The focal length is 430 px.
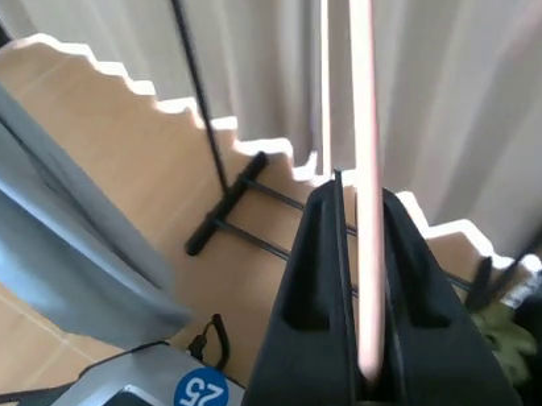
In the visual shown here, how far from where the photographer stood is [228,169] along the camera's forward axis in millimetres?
1313

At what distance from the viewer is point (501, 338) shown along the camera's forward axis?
56.6 cm

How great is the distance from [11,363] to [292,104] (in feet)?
3.050

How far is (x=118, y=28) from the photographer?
1254 millimetres

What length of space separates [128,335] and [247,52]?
679mm

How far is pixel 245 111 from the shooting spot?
1.243m

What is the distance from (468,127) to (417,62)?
0.672 ft

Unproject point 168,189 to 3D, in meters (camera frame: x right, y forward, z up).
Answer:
(-0.292, 1.290, 0.039)

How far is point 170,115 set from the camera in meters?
1.432

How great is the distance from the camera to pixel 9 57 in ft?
5.358

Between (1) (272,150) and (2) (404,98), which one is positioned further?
(1) (272,150)

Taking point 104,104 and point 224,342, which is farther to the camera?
point 104,104

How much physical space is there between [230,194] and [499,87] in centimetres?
74.5

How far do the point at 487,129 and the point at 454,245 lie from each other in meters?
0.352

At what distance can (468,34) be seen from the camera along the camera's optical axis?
0.736 m

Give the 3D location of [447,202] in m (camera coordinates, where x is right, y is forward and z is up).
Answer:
(0.489, 1.129, 0.002)

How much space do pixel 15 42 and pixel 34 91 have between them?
9.20 inches

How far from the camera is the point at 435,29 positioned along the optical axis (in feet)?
2.433

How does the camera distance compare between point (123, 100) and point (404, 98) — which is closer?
point (404, 98)

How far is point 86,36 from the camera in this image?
1380mm

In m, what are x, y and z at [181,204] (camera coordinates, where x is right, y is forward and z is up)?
(-0.249, 1.260, -0.007)
